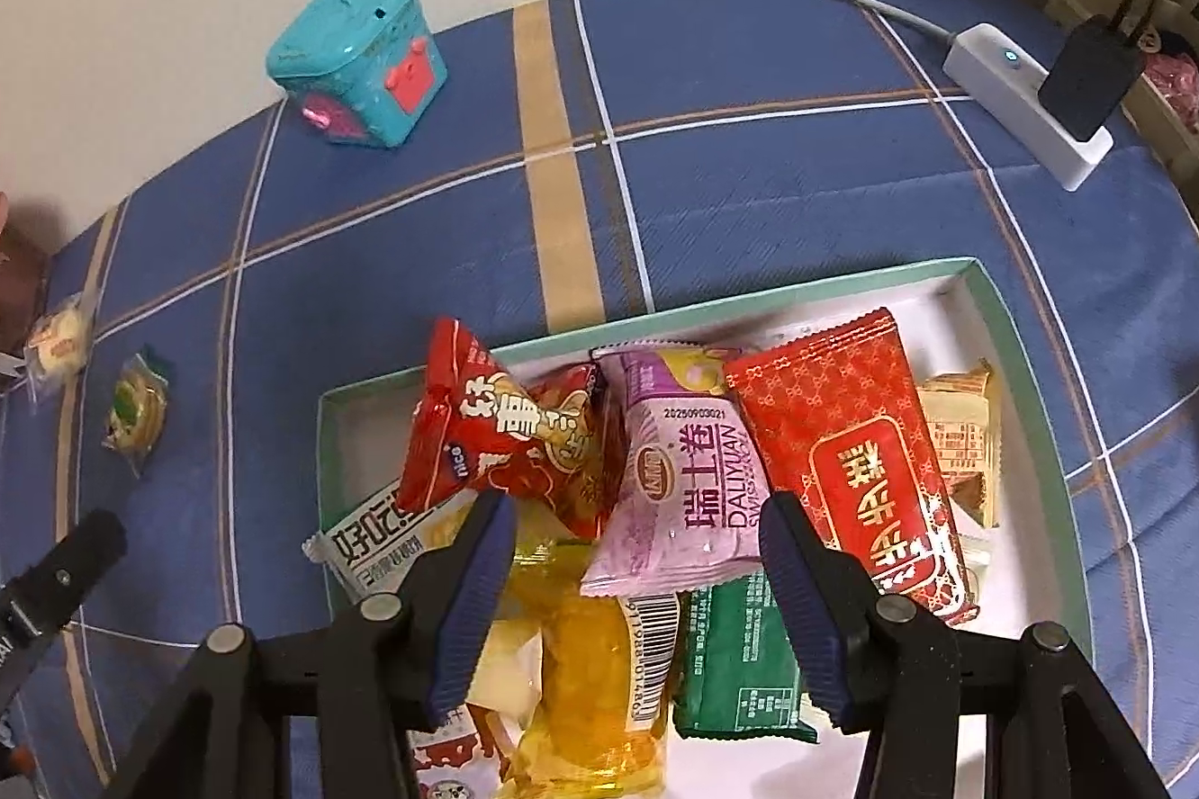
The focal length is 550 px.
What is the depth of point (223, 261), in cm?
28.2
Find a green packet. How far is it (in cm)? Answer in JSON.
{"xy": [739, 689], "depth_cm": 15.8}
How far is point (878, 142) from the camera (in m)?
0.259
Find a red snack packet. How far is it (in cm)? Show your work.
Location: (479, 429)
Opposite edges: (415, 413), (602, 452)
Size in the image = sqrt((602 - 415)^2 + (452 - 413)^2) = 191 px
Physical size: about 6.5 cm
Depth = focal length * physical size / size in the image = 550 * 6.5 / 191 = 18.7 cm
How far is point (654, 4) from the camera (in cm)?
31.6
